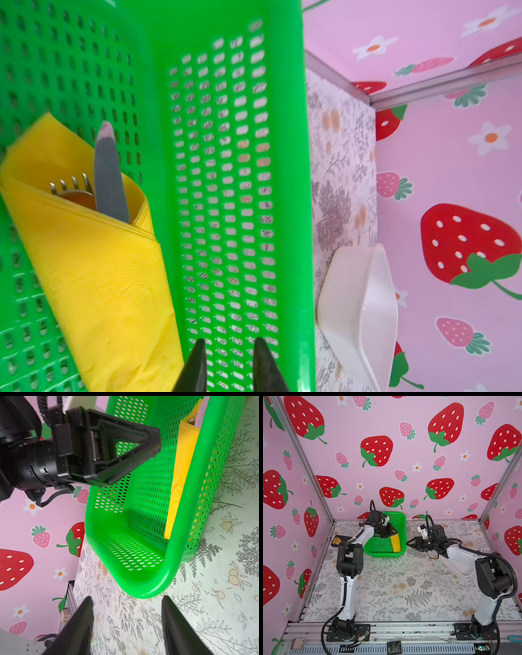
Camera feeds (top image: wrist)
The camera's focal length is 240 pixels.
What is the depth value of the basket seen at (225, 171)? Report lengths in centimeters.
~14.2cm
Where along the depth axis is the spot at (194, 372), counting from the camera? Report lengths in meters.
~0.069m
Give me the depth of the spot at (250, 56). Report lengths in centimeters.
~13.1cm
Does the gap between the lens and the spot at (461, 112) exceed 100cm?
no
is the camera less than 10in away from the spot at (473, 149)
no
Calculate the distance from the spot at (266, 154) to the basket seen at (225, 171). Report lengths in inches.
~1.1in
